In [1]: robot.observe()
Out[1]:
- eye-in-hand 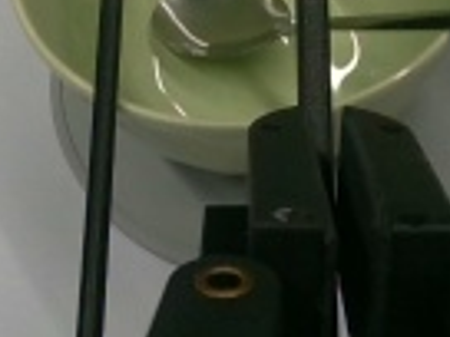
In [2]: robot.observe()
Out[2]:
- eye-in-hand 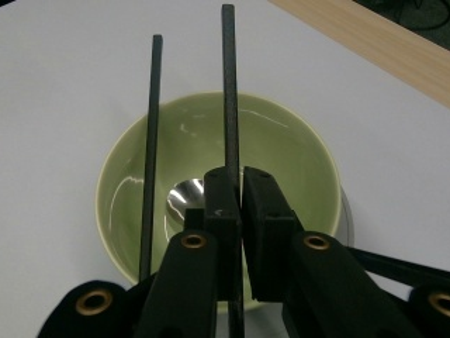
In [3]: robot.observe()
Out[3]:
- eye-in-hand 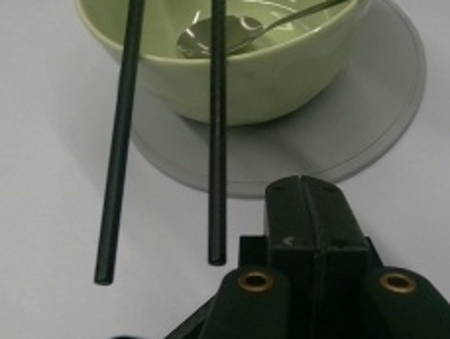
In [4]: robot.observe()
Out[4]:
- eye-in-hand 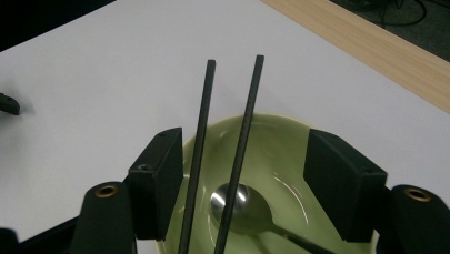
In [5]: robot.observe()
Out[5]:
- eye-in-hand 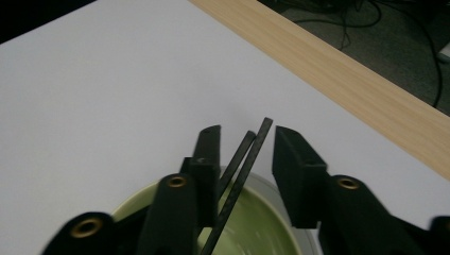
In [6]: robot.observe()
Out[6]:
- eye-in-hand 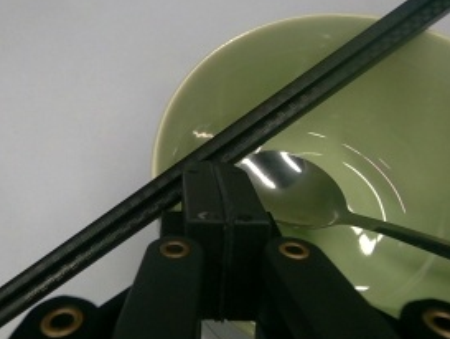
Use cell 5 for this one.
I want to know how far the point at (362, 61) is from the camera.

1165mm

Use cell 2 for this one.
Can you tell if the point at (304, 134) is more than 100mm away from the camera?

yep

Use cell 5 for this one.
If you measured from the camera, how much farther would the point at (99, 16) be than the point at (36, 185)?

119mm

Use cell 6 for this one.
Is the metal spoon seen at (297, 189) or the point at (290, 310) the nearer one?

the point at (290, 310)

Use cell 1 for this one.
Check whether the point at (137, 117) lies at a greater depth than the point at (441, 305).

yep

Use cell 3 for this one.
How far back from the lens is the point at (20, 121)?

239mm

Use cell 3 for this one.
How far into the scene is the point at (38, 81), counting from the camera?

253mm

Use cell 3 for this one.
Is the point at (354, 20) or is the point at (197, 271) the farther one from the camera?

the point at (197, 271)

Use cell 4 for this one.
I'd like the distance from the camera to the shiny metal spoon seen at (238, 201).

182mm

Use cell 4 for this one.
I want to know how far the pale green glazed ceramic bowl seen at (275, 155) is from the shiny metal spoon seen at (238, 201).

44mm

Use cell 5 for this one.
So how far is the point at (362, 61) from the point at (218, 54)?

1150mm

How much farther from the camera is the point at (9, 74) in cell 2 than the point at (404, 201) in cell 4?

228mm

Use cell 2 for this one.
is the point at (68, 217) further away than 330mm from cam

nope

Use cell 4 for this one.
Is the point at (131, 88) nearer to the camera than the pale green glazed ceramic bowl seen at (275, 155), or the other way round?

the pale green glazed ceramic bowl seen at (275, 155)

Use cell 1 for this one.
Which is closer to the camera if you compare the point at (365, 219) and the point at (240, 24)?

the point at (365, 219)

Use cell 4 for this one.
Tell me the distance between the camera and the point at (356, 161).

75mm

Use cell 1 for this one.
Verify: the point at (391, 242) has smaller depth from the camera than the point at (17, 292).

yep

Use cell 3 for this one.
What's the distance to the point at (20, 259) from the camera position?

194mm

